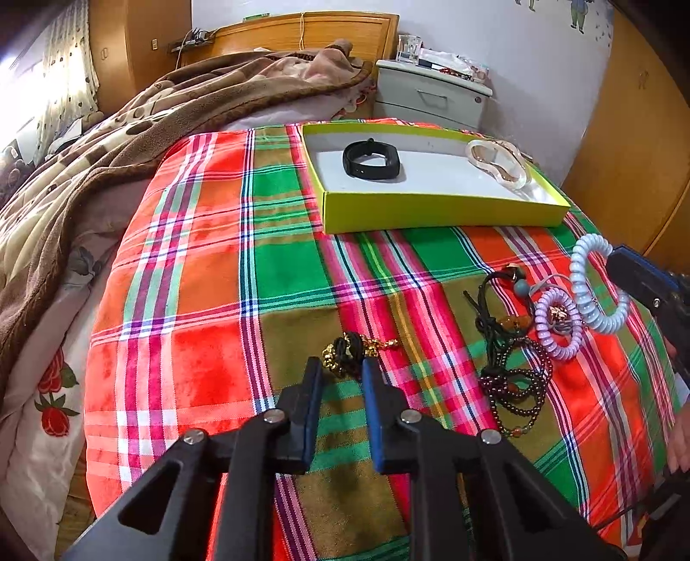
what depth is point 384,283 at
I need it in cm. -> The depth is 15.9 cm.
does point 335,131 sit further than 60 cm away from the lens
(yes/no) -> No
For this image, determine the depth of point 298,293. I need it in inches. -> That's 5.9 in.
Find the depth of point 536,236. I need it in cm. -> Maybe 21.0 cm.
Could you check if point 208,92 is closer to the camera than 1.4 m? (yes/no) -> Yes
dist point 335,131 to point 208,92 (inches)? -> Around 32.1 in.
